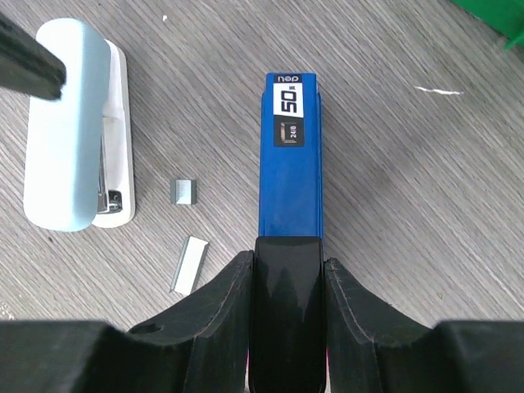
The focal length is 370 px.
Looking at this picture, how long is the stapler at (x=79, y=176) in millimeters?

100mm

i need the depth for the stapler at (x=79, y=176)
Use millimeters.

169mm

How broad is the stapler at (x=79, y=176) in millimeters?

50mm

